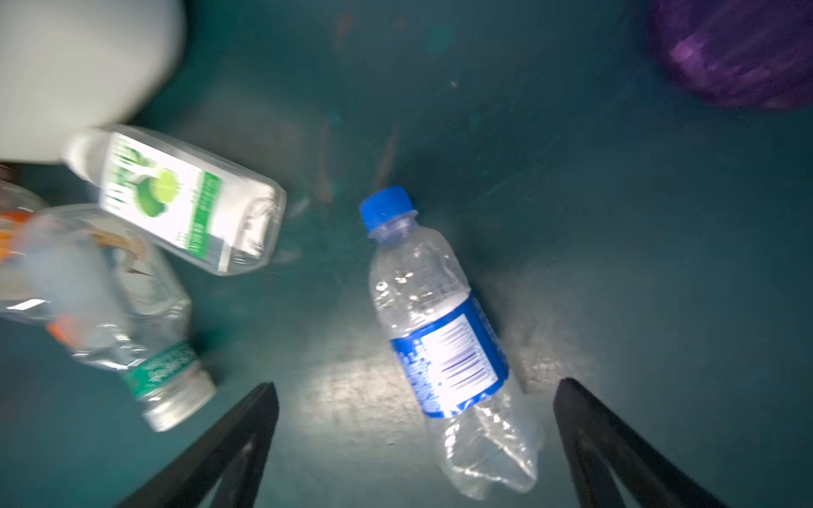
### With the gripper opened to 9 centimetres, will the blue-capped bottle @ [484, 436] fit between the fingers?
yes

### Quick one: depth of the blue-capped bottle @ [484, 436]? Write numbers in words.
fourteen centimetres

